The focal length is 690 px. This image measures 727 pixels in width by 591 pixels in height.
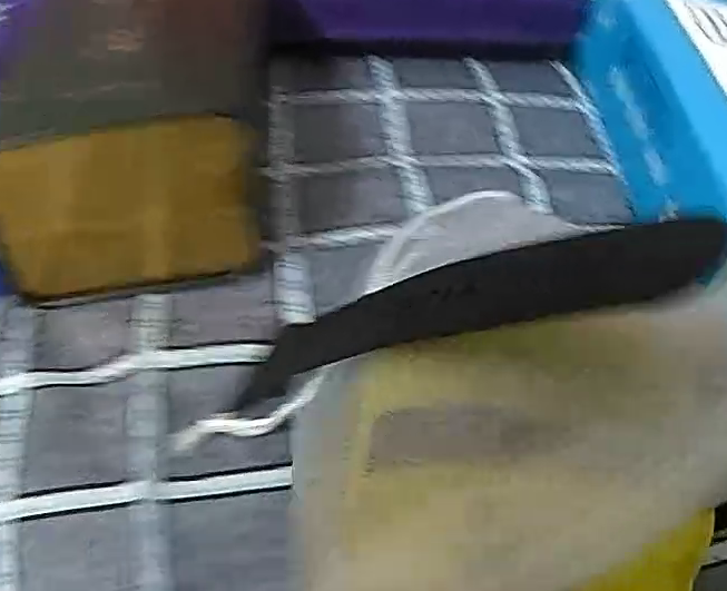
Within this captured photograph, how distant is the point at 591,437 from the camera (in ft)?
0.28

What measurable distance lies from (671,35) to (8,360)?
244 mm

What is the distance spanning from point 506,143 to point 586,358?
0.18 metres

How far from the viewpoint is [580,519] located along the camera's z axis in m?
0.08

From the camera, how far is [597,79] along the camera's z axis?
27.1cm

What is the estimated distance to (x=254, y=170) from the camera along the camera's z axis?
17.8 centimetres

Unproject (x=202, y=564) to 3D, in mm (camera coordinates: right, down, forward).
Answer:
(-40, 61, 150)

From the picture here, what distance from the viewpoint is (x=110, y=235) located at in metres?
0.18

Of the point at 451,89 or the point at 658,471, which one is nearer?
the point at 658,471

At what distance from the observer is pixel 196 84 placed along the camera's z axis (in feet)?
0.54

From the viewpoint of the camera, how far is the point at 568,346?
9.4 centimetres

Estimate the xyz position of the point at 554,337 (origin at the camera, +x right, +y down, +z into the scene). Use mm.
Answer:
(27, 6, 96)

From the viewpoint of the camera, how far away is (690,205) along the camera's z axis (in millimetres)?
194

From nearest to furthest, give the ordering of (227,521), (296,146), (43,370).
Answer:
(227,521) < (43,370) < (296,146)

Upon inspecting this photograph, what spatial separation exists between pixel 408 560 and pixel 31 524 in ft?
0.38

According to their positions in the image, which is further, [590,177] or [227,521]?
[590,177]

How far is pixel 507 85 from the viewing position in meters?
0.28

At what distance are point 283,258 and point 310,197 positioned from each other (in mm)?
29

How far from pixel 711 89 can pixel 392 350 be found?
0.17m

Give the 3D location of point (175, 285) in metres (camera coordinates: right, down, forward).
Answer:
(-0.057, -0.005, 0.203)

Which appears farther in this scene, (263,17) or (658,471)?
(263,17)

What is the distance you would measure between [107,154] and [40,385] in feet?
0.22

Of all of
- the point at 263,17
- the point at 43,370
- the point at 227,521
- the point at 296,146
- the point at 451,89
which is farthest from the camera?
the point at 451,89
